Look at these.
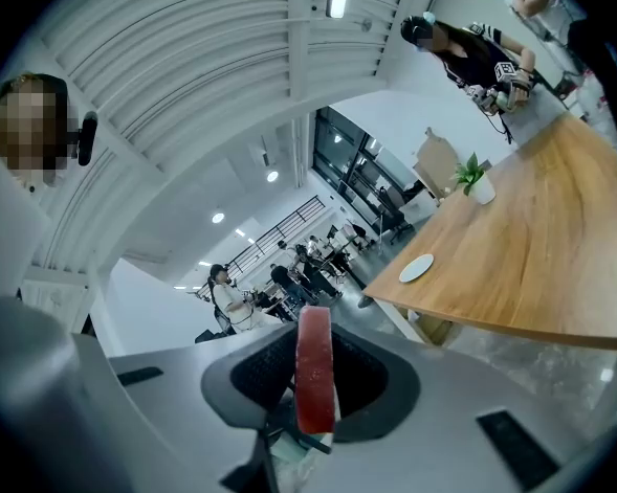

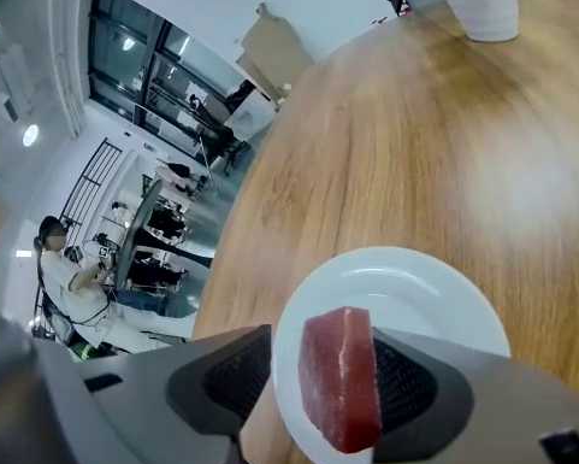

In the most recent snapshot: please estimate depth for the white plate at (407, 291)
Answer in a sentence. That's 0.09 m.
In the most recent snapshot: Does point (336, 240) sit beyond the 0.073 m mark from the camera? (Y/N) Y
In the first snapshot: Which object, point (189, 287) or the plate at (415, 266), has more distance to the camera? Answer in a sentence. I'd go with point (189, 287).
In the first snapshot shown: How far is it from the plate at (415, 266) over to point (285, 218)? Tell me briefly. About 7.19 m, straight-line.
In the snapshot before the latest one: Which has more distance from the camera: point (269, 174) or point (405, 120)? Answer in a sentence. That would be point (269, 174).
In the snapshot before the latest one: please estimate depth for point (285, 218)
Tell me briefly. Looks like 7.46 m.
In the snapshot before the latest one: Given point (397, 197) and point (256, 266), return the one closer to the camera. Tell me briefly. Looks like point (397, 197).
